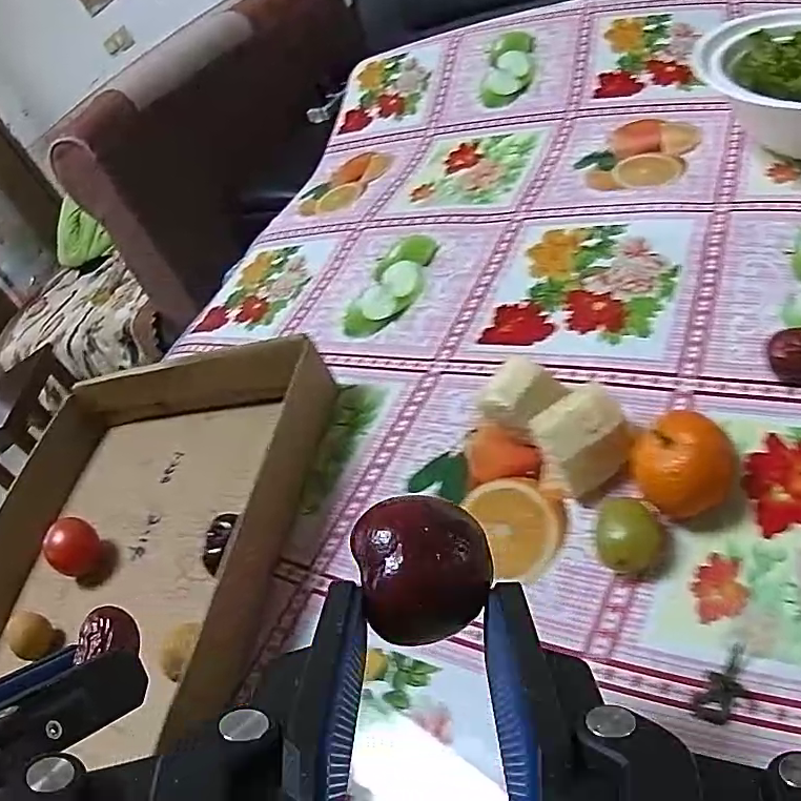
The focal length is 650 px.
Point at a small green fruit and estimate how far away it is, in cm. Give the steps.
Pixel: (627, 536)
Edge pixels: (632, 497), (632, 578)
Size in the image = 578 - 497 = 81 px
Real size ≈ 2.6 cm
Distance = focal length × real size / size in the image = 650 × 2.6 / 81 = 20.9 cm
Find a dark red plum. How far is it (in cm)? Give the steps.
Pixel: (422, 566)
Edge pixels: (408, 495), (440, 640)
Size in the image = √((440 - 408)² + (640 - 495)²) = 148 px
Real size ≈ 2.9 cm
Distance = focal length × real size / size in the image = 650 × 2.9 / 148 = 12.7 cm
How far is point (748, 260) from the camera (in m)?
0.270
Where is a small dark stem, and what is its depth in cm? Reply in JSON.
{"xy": [717, 691], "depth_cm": 16.8}
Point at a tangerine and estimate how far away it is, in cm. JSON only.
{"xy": [681, 461], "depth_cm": 19.4}
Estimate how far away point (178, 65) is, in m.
1.244
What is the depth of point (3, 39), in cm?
216.4
